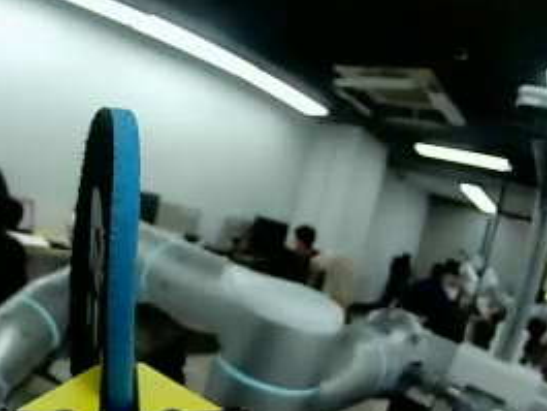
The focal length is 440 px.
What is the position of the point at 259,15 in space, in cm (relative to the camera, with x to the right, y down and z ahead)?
(-4.4, -177.6, 388.2)

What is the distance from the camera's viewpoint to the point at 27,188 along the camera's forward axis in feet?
9.33

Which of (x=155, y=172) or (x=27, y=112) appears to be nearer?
(x=27, y=112)

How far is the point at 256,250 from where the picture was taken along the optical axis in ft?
15.14

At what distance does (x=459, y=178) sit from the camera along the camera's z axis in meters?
6.45

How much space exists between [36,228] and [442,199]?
272.39 inches

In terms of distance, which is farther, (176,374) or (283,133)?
(283,133)

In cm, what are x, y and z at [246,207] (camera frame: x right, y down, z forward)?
(-28.6, 2.2, 465.4)

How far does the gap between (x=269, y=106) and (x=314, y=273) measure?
6.014 ft

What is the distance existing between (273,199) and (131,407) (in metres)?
4.86

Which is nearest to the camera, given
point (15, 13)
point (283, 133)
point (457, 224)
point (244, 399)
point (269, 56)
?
point (244, 399)

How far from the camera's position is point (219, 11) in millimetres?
3545

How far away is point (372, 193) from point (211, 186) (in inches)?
90.23

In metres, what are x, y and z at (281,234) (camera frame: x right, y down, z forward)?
(0.096, 0.315, 4.838)

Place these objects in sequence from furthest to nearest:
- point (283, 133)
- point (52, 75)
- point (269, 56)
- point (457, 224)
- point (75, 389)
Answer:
point (457, 224) → point (283, 133) → point (269, 56) → point (52, 75) → point (75, 389)

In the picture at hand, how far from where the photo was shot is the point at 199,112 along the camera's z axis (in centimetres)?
397.4

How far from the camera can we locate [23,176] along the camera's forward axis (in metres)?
2.81

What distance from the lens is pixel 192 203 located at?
4106 millimetres

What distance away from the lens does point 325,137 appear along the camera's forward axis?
208.53 inches

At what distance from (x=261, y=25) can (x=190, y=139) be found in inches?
50.81

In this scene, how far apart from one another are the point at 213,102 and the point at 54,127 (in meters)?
1.62

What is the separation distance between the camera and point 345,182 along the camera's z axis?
16.833 ft

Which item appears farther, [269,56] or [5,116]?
[269,56]
